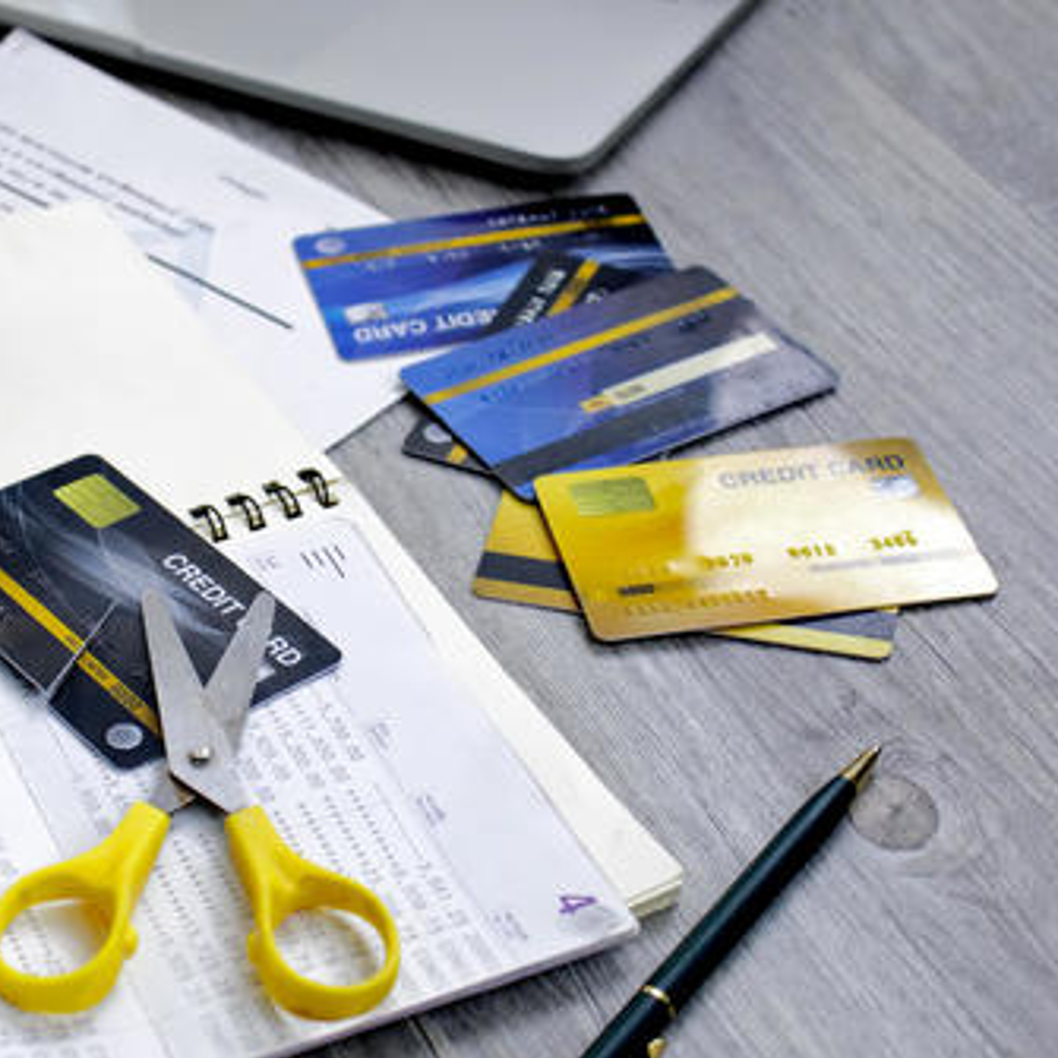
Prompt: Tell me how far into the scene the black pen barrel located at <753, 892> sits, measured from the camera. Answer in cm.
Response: The black pen barrel located at <753, 892> sits about 47.1cm away.

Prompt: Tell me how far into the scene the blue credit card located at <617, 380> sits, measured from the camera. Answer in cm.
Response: The blue credit card located at <617, 380> sits about 57.0cm away.

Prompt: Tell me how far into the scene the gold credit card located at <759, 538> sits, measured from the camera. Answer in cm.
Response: The gold credit card located at <759, 538> sits about 53.5cm away.

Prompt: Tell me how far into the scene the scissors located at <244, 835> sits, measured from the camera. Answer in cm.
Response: The scissors located at <244, 835> sits about 45.5cm away.

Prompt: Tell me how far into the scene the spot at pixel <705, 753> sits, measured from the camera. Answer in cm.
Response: The spot at pixel <705, 753> sits about 50.1cm away.

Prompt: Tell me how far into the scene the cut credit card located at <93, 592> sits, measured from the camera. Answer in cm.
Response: The cut credit card located at <93, 592> sits about 50.0cm away.

